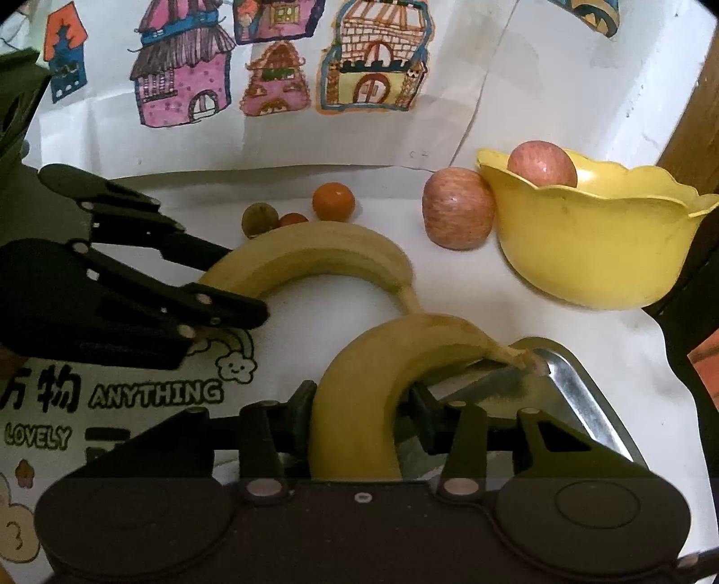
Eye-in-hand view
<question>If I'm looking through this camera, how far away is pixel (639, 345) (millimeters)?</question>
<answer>250 mm</answer>
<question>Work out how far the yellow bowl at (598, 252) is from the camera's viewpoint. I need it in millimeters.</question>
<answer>167 mm</answer>
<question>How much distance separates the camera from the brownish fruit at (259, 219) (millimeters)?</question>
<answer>225 mm</answer>
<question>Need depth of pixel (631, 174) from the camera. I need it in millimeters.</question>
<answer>239 mm</answer>
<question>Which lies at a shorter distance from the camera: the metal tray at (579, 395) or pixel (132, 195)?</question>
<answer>Pixel (132, 195)</answer>
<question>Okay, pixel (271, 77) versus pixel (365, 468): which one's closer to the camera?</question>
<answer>Pixel (365, 468)</answer>
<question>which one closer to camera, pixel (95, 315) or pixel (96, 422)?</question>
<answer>Pixel (95, 315)</answer>
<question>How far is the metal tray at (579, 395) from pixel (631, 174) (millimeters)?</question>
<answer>236 mm</answer>
